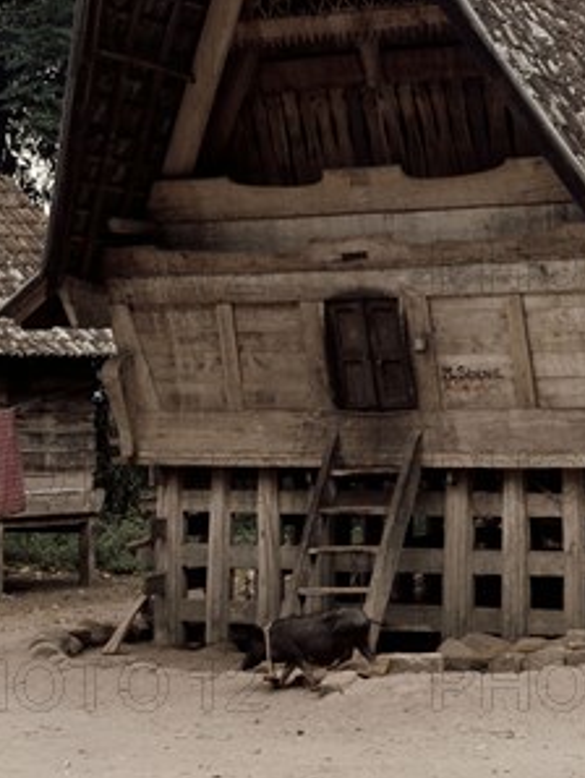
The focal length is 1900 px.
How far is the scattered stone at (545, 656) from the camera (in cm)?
1388.3
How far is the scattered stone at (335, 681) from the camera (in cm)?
1354.7
